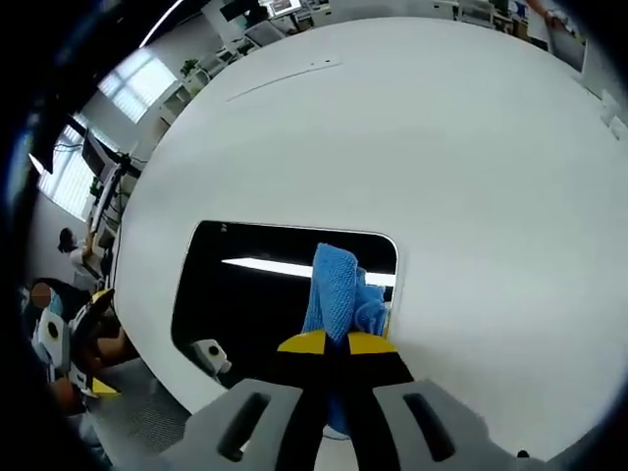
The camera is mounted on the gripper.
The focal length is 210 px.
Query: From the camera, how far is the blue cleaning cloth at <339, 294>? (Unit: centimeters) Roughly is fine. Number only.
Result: 10
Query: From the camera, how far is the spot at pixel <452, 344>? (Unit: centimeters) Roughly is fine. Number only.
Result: 10
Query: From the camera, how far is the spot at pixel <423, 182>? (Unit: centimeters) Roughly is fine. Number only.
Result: 15
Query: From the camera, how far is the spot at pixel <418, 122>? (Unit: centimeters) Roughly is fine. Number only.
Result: 17
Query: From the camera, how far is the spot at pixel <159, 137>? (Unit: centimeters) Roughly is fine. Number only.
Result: 295
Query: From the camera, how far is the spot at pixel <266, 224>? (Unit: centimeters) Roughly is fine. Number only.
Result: 18
